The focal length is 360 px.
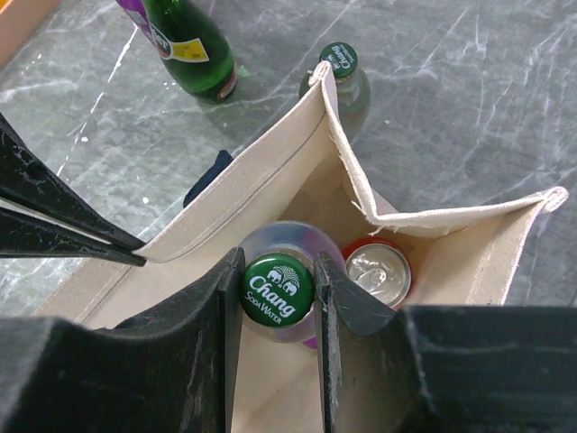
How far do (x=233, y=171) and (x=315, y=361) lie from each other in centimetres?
28.1

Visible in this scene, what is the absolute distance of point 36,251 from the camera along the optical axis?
0.148 meters

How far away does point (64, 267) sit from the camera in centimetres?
42.4

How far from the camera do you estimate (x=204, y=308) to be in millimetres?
83

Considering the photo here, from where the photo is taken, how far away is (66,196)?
155 mm

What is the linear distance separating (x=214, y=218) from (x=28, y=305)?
378 millimetres

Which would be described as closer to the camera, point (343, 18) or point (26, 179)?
point (26, 179)

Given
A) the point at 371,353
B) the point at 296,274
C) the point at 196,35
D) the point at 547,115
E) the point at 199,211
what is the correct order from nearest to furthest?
the point at 371,353, the point at 296,274, the point at 199,211, the point at 196,35, the point at 547,115

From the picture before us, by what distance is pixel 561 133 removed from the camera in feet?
1.306

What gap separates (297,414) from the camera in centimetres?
31.6

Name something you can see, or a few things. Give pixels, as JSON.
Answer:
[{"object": "clear soda-water bottle", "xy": [277, 289]}]

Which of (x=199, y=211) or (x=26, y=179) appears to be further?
(x=199, y=211)

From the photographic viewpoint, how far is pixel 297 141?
0.181m

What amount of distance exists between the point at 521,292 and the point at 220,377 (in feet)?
1.309

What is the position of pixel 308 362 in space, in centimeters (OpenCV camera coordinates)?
(1.5, 16.3, 39.0)

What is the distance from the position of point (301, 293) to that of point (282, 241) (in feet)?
0.117

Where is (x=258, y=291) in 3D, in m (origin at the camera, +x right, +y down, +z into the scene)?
(-0.013, 0.027, 0.125)

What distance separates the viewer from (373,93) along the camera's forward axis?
41.7 cm
